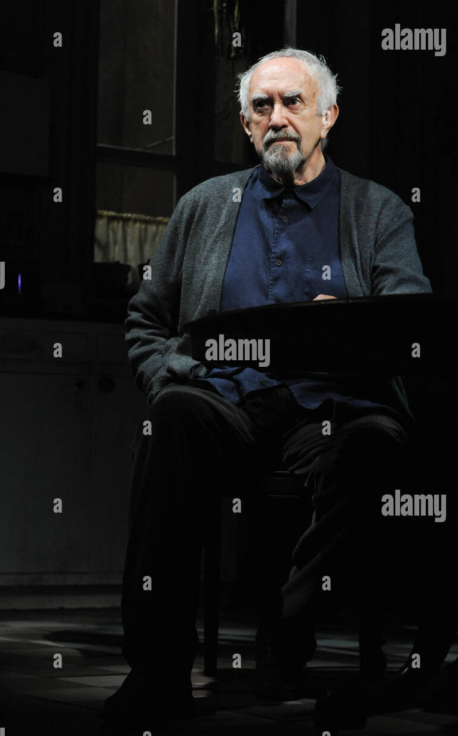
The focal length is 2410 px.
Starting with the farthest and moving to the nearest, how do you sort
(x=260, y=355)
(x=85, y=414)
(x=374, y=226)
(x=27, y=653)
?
1. (x=85, y=414)
2. (x=27, y=653)
3. (x=374, y=226)
4. (x=260, y=355)

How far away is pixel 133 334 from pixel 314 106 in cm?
58

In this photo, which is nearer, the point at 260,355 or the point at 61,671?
the point at 260,355

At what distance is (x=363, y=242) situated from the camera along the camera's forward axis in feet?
14.8

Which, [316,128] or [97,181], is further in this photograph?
[97,181]

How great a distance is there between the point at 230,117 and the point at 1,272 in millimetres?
1857

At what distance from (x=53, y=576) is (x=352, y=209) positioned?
13.3ft

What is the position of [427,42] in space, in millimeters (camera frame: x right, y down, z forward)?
(824, -1347, 9980)

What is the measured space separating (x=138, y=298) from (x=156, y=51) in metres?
5.87

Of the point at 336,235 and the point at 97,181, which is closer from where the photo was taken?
the point at 336,235

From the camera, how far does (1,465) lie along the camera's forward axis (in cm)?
827

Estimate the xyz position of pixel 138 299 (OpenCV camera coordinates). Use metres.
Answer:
(-0.18, -0.13, 4.69)

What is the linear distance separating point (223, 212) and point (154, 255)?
158mm

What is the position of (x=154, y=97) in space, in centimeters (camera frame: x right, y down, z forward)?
(-32, -117, 1044)

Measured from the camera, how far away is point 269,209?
4736 mm

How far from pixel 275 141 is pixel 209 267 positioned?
306mm

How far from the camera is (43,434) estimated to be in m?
8.45

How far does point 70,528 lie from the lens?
27.9ft

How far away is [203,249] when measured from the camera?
4638 mm

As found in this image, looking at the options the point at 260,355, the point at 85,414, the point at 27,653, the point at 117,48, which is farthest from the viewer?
the point at 117,48

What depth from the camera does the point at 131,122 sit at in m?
10.3

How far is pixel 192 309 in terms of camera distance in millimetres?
4548

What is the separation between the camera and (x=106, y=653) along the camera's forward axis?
5.68 meters
